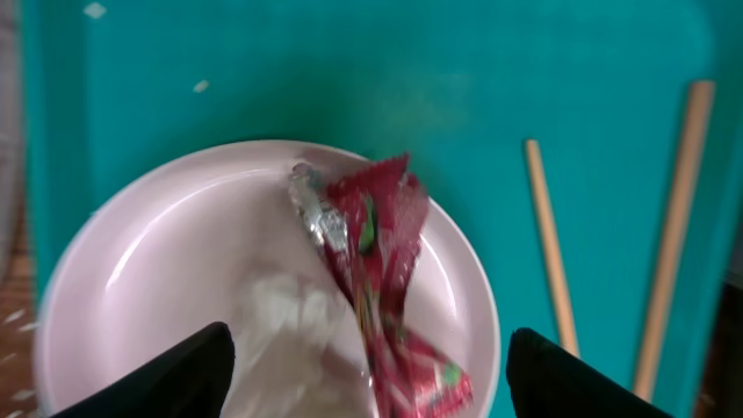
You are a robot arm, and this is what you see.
Question: What's the distance from the claw tips to the chopstick near (548, 232)? Use cm. Leave out the unit.
Answer: 12.4

Question: How far must the fingertips go to be at the white plate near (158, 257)? Use cm. Leave out the unit.
Answer: 11.4

Question: Along the approach vector, what's the offset from the TCP to the crinkled red foil wrapper? Use cm. Leave out the unit.
Answer: 3.4

Question: What's the end-effector-frame vertical offset between the gripper's line and the crinkled red foil wrapper? Use cm. Leave out the unit. Positive means down.
Answer: +5.7

Question: What's the left-right separation from the fingertips to the crinkled red foil wrapper? Use cm. Leave out the unit. Count right as positive.
Answer: +2.1

